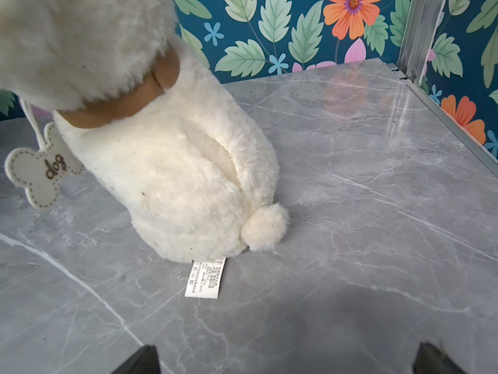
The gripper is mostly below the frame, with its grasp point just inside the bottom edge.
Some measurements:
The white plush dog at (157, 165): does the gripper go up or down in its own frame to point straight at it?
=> up
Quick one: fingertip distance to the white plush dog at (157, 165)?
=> around 10.9 cm
